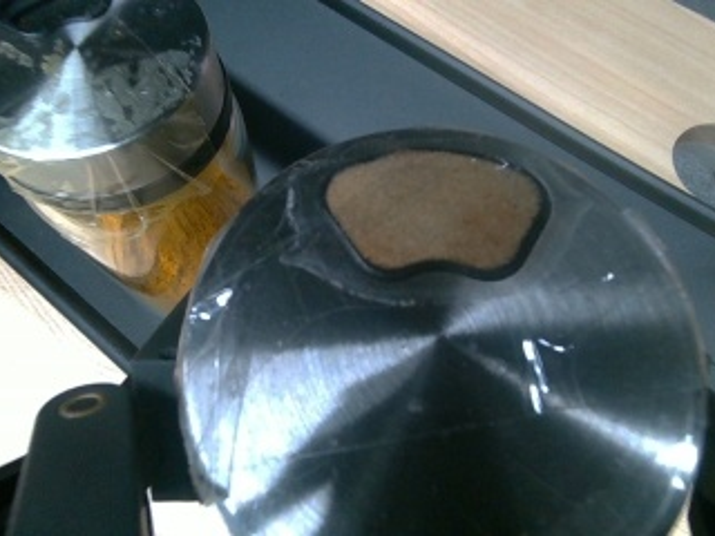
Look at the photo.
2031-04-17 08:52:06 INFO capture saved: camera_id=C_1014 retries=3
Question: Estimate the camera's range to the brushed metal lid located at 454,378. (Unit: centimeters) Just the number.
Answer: 6.5

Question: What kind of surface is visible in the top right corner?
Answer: There is a light surface with a wood grain there.

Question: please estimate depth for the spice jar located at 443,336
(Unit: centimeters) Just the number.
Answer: 6.7

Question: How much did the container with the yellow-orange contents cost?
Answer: The photo doesn't show a price, so I can't tell what it cost.

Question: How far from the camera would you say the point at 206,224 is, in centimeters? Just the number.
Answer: 12.2

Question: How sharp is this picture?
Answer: It is somewhat soft and grainy, with bright glare in places.

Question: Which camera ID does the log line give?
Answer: C_1014

